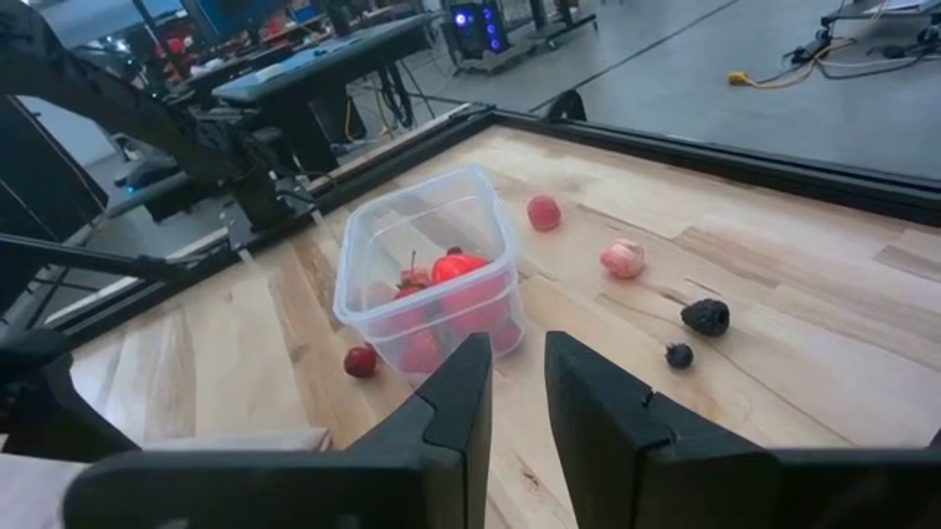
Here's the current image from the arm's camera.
[request] With the gripper not moving, is it right or left that the dark berry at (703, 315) must go in the image to align with it?
[reply] left
[request] When the dark berry is moved to the strawberry at (422, 359), does it go right or left in the photo?
[reply] left
[request] Does pushing the gripper 10 in ahead make its fingertips overshoot the strawberry at (422, 359)?
[reply] yes
